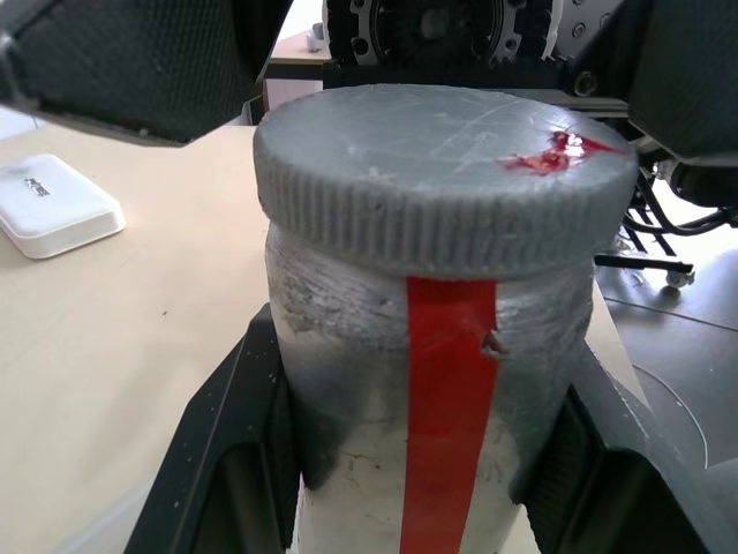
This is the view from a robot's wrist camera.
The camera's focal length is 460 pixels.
Query: What's the spatial distance between the silvery red-striped cylindrical jar at pixel x=443, y=381 and the spot at x=430, y=32? Report lengths in millimeters.
Result: They're about 91 mm apart.
Query: What's the spatial distance between the spot at x=383, y=447 and the spot at x=480, y=136? Report lengths in millimeters.
Result: They're about 44 mm apart.
Query: What's the spatial distance between the spot at x=270, y=345 and the spot at x=227, y=115? Report lengths in millimeters.
Result: They're about 44 mm apart.
